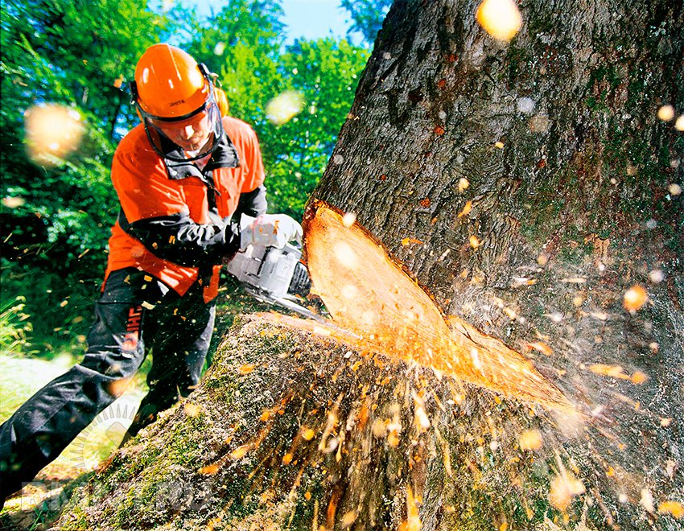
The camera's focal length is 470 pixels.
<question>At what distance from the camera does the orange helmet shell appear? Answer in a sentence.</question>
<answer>Looking through the camera, the orange helmet shell is about 4.5 ft away.</answer>
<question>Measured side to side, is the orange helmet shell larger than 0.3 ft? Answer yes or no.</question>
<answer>yes</answer>
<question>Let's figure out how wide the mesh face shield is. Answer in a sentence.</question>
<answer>The real-world width of the mesh face shield is close to 0.9 ft.</answer>
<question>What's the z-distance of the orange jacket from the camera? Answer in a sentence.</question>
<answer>The z-distance from the camera to the orange jacket is 4.7 ft.</answer>
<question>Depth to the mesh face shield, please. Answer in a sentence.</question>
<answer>Looking through the camera, the mesh face shield is about 4.7 ft away.</answer>
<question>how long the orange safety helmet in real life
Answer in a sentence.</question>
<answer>The estimate for the length of the orange safety helmet is 1.2 ft.</answer>
